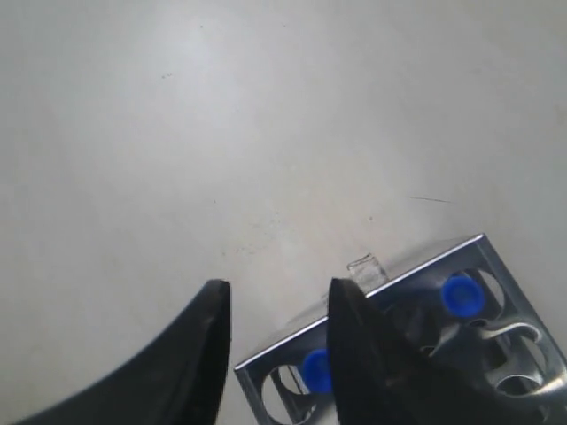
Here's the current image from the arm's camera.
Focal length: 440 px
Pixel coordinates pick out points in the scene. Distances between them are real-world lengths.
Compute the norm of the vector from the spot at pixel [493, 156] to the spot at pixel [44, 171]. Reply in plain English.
Close to 11.3 inches.
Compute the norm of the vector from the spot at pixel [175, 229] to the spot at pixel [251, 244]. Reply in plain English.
Close to 2.0 inches.
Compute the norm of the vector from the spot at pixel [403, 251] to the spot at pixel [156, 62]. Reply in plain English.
Close to 8.1 inches.
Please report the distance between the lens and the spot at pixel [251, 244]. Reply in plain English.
Depth: 10.5 inches.
